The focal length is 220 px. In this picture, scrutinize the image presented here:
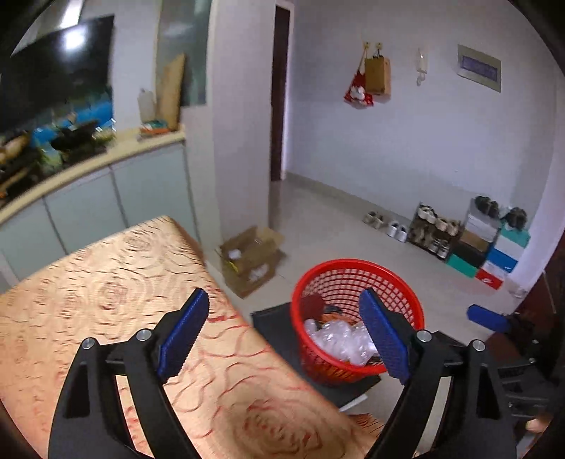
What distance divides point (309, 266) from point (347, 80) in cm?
160.5

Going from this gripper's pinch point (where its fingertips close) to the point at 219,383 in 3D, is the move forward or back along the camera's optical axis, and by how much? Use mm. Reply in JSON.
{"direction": "forward", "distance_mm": 54}

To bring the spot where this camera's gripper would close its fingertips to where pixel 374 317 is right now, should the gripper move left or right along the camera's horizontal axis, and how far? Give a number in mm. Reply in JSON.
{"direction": "right", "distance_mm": 44}

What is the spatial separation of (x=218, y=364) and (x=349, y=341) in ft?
0.56

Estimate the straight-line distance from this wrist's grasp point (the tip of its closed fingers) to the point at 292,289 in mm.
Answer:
1067

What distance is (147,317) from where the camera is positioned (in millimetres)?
238

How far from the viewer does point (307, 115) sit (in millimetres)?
1949

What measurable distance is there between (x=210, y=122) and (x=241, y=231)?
57.8cm

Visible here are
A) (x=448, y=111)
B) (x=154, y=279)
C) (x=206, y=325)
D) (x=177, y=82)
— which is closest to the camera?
(x=206, y=325)

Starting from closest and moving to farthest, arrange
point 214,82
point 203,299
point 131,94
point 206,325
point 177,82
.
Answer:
point 203,299 < point 206,325 < point 214,82 < point 177,82 < point 131,94

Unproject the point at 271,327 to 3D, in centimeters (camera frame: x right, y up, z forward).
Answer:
(-2.4, -20.1, 44.4)

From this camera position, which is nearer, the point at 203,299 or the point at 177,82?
the point at 203,299

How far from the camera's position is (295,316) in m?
0.27

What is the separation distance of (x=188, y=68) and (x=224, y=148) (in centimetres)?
45.8

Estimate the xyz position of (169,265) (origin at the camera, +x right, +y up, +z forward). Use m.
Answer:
(-0.186, -0.051, 0.322)

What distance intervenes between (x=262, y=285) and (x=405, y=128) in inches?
62.34

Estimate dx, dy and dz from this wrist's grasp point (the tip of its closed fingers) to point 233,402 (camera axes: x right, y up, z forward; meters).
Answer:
(-0.049, -0.135, 0.037)

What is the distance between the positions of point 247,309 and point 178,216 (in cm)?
61.2

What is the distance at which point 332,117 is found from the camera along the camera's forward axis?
178.3cm

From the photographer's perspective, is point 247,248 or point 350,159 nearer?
point 247,248

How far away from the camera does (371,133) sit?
1613mm

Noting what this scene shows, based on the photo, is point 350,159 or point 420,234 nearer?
point 420,234

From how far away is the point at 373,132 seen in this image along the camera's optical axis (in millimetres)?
1598

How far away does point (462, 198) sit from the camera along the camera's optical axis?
1.27 m

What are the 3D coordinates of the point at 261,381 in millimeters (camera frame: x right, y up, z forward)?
(-22, -155, 191)

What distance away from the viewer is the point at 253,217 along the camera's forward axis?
1143 mm

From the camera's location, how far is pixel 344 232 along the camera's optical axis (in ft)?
5.37
